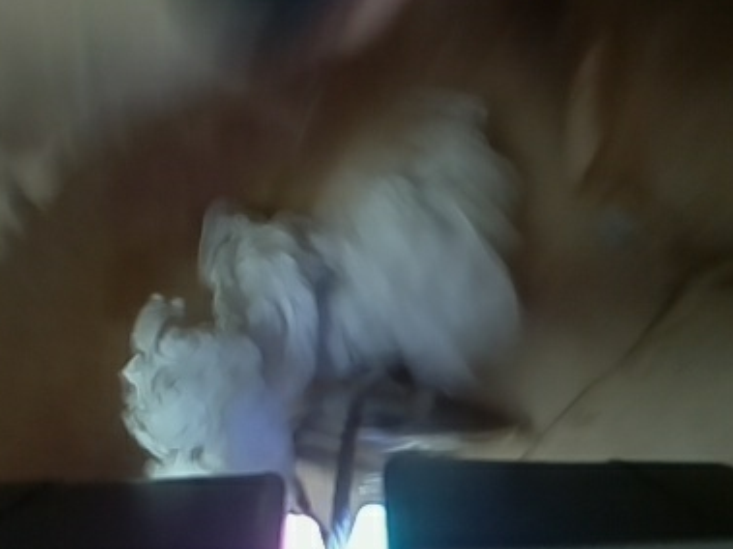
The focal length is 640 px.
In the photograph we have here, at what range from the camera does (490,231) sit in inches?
5.66

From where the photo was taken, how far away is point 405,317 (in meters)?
0.13

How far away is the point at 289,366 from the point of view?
0.13 metres

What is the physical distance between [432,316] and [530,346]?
0.081 ft

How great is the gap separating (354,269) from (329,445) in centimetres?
3.7

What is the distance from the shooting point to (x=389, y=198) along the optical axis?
0.474 ft

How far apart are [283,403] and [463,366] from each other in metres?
0.04

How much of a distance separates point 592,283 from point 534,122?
37mm

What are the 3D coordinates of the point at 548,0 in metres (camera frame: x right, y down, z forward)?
(0.039, -0.058, 0.137)

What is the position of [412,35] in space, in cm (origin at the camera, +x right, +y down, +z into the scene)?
(1.0, -5.2, 14.1)

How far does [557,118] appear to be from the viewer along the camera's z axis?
0.460 feet

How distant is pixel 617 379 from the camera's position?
5.63 inches

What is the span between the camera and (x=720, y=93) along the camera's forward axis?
13.4 cm

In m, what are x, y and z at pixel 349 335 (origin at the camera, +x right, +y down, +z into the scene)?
(-0.004, 0.013, 0.133)

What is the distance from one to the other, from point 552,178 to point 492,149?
0.01 metres

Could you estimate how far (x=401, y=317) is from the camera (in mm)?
133

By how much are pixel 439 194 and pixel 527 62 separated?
3.3 cm

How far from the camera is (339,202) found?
14.5 centimetres
